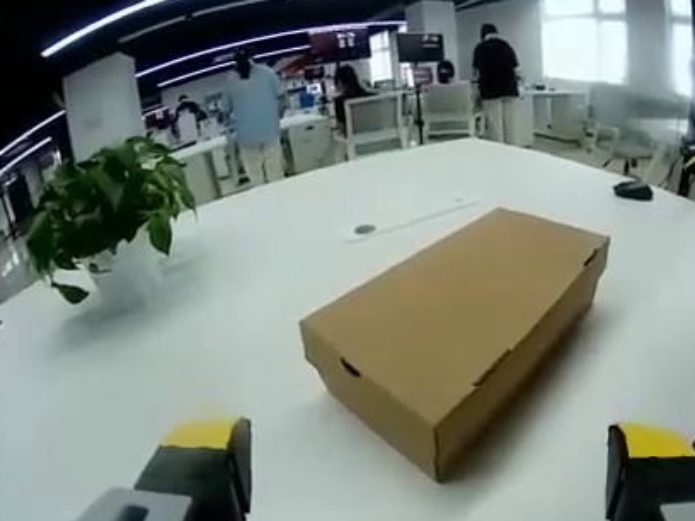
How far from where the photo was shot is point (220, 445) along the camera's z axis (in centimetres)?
8.7

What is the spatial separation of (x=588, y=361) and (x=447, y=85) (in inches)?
129.10

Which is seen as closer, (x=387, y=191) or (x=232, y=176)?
(x=387, y=191)

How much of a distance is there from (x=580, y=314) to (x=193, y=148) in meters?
3.588

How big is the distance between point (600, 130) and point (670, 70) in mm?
2071

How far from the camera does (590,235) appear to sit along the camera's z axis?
12.84 inches

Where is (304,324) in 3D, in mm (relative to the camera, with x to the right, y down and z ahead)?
(-37, 53, 297)

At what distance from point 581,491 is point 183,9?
18.149 feet

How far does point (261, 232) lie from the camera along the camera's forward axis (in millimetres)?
768

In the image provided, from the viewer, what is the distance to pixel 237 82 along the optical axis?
2.470 m

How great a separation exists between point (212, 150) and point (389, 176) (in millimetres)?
2535

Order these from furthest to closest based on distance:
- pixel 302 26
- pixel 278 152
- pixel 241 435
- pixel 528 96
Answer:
1. pixel 302 26
2. pixel 528 96
3. pixel 278 152
4. pixel 241 435

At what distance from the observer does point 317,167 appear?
320.0cm

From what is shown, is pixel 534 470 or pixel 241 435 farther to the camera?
pixel 534 470

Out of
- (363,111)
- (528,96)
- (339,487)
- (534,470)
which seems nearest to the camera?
(534,470)

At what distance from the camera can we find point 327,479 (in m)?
0.257

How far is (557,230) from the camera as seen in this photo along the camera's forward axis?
35.1 centimetres

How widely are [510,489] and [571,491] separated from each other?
0.159 ft

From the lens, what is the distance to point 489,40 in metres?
2.811

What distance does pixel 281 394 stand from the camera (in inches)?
13.93

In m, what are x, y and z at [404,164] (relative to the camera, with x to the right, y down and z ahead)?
(0.167, -0.293, 1.059)

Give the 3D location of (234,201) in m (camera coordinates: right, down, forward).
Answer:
(-0.349, -0.173, 1.044)

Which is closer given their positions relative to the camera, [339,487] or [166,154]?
[339,487]
